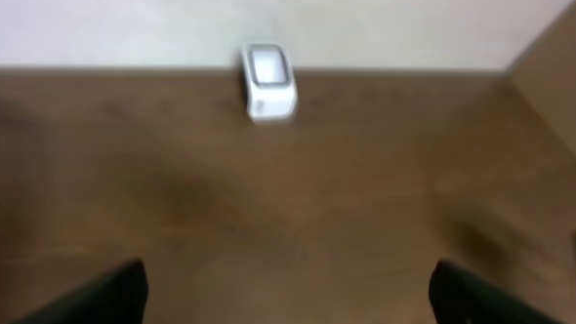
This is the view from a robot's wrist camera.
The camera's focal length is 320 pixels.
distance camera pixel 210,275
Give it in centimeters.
About 43.3 centimeters.
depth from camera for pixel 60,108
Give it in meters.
About 0.522 meters.
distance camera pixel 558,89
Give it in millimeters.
About 836 millimeters.
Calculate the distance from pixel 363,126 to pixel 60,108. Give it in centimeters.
About 56.2 centimeters.
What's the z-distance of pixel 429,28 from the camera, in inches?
About 28.5 inches.
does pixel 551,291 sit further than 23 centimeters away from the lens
Yes.
